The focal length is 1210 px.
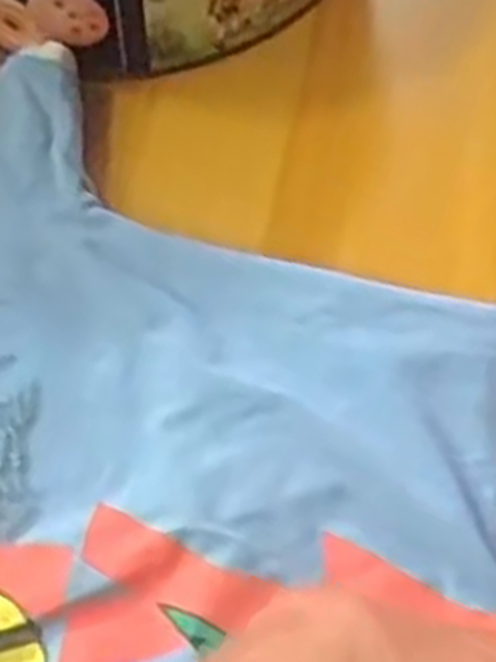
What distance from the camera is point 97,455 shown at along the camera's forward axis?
1.102ft

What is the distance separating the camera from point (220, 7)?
1.295ft

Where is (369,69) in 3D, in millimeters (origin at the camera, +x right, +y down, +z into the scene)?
(43, -92, 422)

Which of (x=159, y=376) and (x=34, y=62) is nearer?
(x=159, y=376)

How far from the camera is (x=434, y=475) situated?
327 millimetres

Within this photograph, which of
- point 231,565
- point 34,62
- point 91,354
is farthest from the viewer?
point 34,62

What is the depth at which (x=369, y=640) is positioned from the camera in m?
0.19

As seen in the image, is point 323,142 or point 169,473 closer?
point 169,473

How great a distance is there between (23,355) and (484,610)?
0.474 ft

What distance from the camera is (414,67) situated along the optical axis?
1.397ft

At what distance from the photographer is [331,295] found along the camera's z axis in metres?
0.35

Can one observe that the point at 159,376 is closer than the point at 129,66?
Yes

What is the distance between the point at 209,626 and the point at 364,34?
0.22 metres

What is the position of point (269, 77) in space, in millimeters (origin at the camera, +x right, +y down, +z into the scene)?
(7, -87, 409)

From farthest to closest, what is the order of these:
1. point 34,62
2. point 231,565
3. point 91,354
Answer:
point 34,62
point 91,354
point 231,565

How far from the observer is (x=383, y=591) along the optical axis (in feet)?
1.03

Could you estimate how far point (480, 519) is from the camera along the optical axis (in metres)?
0.32

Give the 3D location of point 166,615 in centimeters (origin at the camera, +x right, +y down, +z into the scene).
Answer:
(-2.1, 7.1, 31.2)

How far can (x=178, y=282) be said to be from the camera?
0.36 m

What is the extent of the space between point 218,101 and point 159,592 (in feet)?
0.56

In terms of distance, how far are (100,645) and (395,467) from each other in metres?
0.09

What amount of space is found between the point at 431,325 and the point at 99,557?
113mm

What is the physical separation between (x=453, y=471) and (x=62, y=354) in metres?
0.12
